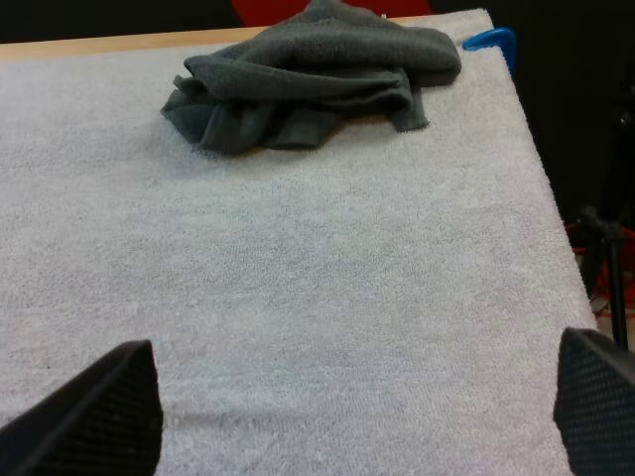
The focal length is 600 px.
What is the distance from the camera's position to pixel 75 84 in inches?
24.47

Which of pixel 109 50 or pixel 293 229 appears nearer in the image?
pixel 293 229

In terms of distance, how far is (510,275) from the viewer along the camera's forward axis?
1.347 feet

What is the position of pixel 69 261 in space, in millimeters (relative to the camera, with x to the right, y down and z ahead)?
(-189, 10, 452)

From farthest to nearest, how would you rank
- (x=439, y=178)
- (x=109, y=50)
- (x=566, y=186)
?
(x=566, y=186) > (x=109, y=50) > (x=439, y=178)

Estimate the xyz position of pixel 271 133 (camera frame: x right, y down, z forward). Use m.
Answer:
(-0.046, -0.099, 0.522)

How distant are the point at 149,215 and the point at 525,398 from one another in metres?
0.307

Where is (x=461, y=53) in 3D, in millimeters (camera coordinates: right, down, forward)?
(138, -196, 612)

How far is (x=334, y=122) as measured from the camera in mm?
527

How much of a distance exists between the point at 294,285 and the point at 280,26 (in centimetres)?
25.1

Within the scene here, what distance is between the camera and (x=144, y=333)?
0.401 metres

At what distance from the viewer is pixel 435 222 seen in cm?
45.1

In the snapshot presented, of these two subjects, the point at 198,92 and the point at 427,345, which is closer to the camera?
the point at 427,345

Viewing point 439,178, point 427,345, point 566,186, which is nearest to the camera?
point 427,345

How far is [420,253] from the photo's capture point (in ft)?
1.413

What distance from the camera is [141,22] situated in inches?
34.51

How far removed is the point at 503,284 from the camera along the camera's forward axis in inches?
16.00

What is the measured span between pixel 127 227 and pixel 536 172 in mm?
325

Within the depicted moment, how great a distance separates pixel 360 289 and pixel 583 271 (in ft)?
2.443

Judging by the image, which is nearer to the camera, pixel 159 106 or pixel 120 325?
pixel 120 325

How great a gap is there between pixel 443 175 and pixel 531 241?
0.307ft

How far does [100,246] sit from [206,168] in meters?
0.111

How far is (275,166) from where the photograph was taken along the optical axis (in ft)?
1.674
